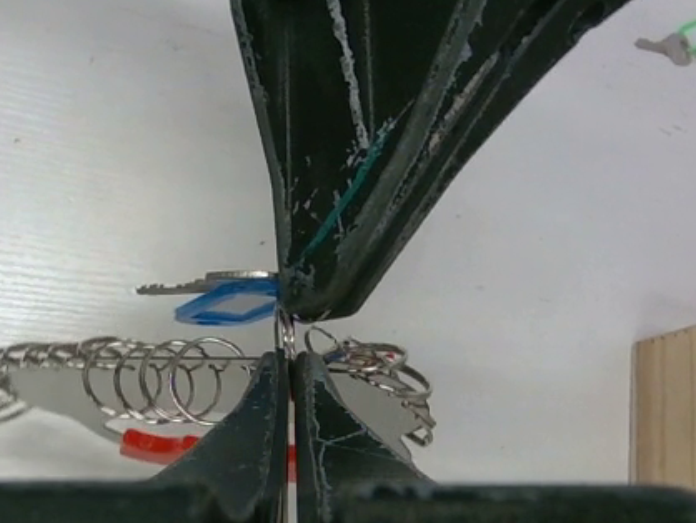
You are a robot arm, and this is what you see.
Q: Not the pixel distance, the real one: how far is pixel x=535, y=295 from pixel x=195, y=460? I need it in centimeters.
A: 32.3 cm
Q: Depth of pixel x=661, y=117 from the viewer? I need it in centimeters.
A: 47.8 cm
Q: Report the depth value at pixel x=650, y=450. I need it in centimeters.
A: 35.7 cm
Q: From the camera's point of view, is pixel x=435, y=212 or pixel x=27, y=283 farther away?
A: pixel x=435, y=212
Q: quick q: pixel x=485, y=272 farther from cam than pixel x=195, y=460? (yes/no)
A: yes
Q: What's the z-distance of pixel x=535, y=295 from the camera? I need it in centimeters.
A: 38.0 cm
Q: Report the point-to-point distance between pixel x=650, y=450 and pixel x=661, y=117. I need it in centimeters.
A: 24.4 cm
